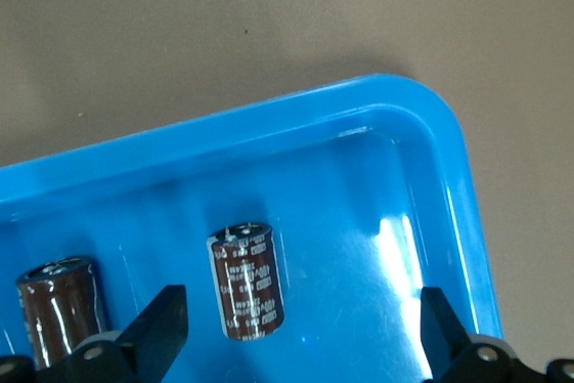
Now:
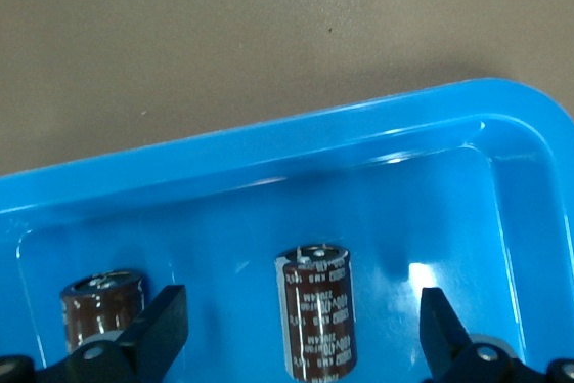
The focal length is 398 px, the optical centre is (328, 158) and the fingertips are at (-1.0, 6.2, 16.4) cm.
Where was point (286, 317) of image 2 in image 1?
[218, 287]
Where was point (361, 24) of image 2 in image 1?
[274, 24]
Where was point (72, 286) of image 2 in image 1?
[26, 274]
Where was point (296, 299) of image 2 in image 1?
[225, 271]
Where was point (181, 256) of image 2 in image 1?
[127, 240]
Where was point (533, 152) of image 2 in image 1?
[424, 137]
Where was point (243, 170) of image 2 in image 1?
[177, 162]
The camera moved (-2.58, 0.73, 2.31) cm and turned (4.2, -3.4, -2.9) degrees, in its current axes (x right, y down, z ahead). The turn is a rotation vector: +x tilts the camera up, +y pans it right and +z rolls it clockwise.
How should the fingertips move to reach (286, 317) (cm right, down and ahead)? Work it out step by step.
Match in image 1: (218, 287)
Lens distortion: small
Corrected for the turn = (218, 287) rotated by (-4.2, 3.4, 2.9) degrees = (233, 313)
Shift in x = 233 - 286 = -53 px
Pixels from centre = 233 - 328 = -95 px
Depth = (focal length * move right - pixels from centre * move ahead) / shift = (398 * (-2.58) - (-95) * 2.31) / (-53) = (-1026.84 - (-219.45)) / (-53) = -807.39 / (-53) = 15.2 cm
Right of the camera = (x - centre x) * depth / focal length = (286 - 328) * 15.2 / 398 = -1.6 cm
Down from the camera = (y - centre y) * depth / focal length = (317 - 158) * 15.2 / 398 = 6.1 cm
Offset = (right, down, depth) - fingertips = (-1.6, 6.1, 15.2) - (-1.0, 6.2, 16.4) = (-0.6, -0.1, -1.2) cm
Between the fingers? yes
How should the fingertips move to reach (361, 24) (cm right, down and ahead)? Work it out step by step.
Match in image 1: (274, 24)
Lens distortion: small
Corrected for the turn = (274, 24) rotated by (-4.2, 3.4, 2.9) degrees = (305, 55)
Shift in x = 305 - 361 = -56 px
Pixels from centre = 305 - 328 = -23 px
Depth = (focal length * move right - pixels from centre * move ahead) / shift = (398 * (-2.58) - (-23) * 2.31) / (-56) = (-1026.84 - (-53.13)) / (-56) = -973.71 / (-56) = 17.4 cm
Right of the camera = (x - centre x) * depth / focal length = (361 - 328) * 17.4 / 398 = 1.4 cm
Down from the camera = (y - centre y) * depth / focal length = (24 - 158) * 17.4 / 398 = -5.9 cm
Offset = (right, down, depth) - fingertips = (1.4, -5.9, 17.4) - (-1.0, 6.2, 16.4) = (2.4, -12.1, 1.0) cm
Between the fingers? no
